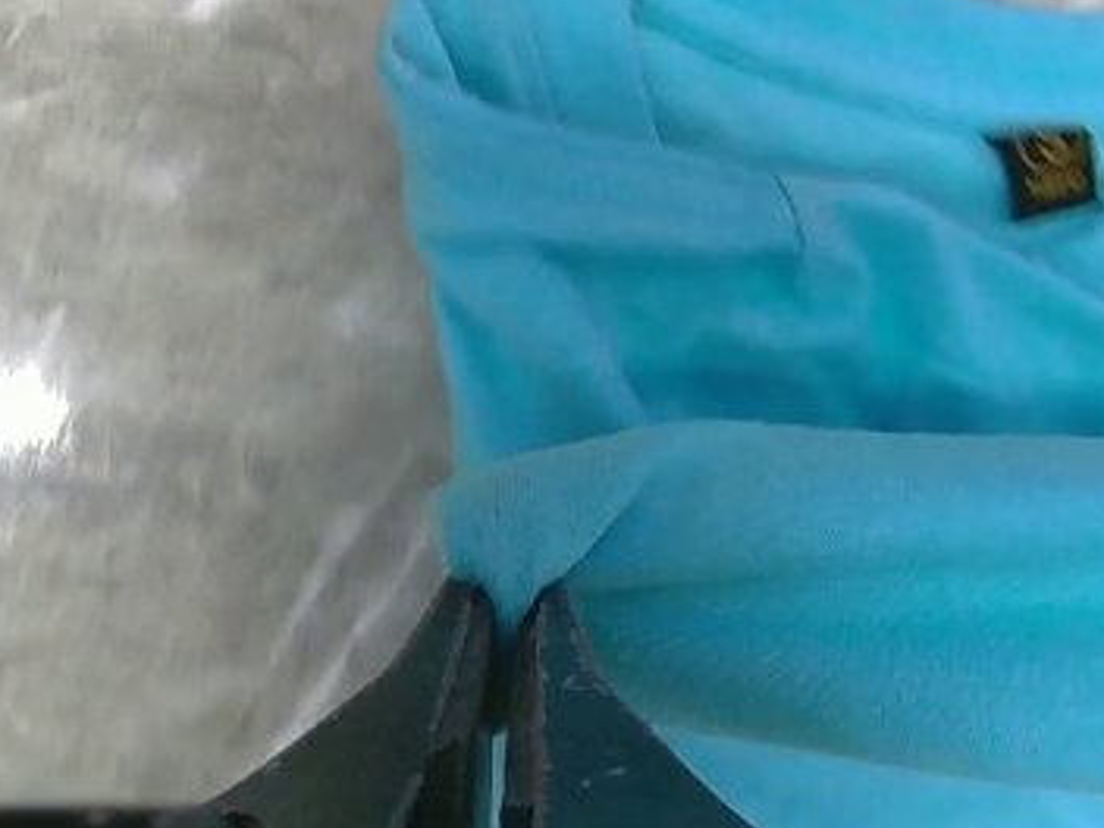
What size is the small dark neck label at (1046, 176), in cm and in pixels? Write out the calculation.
Physical span ≈ 1.5 cm
Edge pixels: (1039, 128), (1052, 212)
Apparent span = sqrt((1052 - 1039)^2 + (212 - 128)^2) = 85 px
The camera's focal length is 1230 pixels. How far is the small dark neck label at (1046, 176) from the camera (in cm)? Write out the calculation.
Depth = focal length * physical span / apparent span = 1230 * 1.5 / 85 = 21.7 cm
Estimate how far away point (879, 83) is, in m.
0.212
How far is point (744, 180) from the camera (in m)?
0.198
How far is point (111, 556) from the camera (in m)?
0.210
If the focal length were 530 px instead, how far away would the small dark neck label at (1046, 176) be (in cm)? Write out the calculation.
Depth = focal length * physical span / apparent span = 530 * 1.5 / 85 = 9.4 cm
